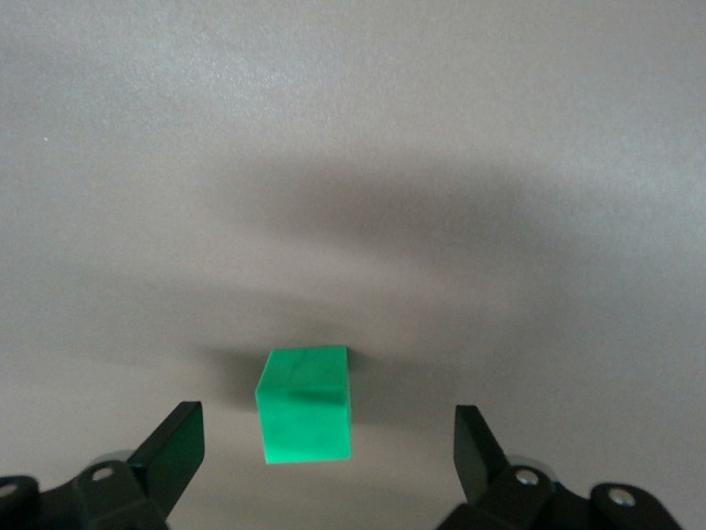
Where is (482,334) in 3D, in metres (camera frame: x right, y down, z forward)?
(0.055, 0.028, 0.186)

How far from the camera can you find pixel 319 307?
0.184 m

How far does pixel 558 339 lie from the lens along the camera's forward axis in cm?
18.5

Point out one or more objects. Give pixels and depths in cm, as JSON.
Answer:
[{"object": "green cube", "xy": [307, 404], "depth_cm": 15.7}]

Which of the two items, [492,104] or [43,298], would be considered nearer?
[492,104]

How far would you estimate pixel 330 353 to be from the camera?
7.22 inches

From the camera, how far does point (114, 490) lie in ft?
0.320

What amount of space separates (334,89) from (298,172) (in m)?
0.034

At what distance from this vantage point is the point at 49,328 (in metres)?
0.189

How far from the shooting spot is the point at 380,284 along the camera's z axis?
0.593ft

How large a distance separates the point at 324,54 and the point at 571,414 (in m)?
0.187

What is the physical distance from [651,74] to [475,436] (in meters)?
0.145

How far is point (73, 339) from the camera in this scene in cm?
19.0

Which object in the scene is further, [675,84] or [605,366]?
[605,366]

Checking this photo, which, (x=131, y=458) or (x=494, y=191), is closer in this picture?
(x=131, y=458)

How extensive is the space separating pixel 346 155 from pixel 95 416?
0.169 m

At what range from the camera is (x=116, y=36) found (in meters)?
0.156

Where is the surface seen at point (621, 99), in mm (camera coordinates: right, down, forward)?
(99, -64, 159)
